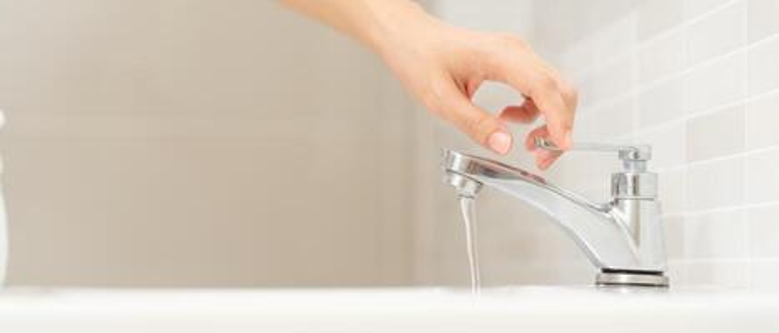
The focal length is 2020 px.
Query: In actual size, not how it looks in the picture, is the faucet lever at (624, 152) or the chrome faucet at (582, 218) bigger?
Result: chrome faucet
